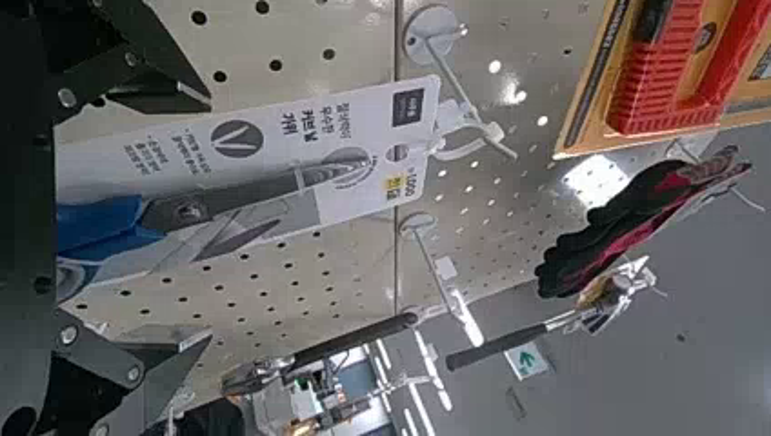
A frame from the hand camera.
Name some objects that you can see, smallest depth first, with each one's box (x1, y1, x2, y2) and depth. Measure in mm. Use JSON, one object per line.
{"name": "blue handled scissors", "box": [56, 158, 369, 302], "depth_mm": 132}
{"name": "red plastic tool", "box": [607, 0, 771, 134], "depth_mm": 194}
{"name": "metal pegboard hook", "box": [404, 5, 518, 160], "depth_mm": 222}
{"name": "black handled metal tool", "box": [222, 312, 420, 396], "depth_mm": 266}
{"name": "black and red glove", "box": [535, 145, 751, 298], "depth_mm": 338}
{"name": "metal pegboard hook", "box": [400, 213, 455, 314], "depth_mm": 355}
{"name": "black handled metal tool", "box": [446, 311, 587, 371], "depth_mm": 479}

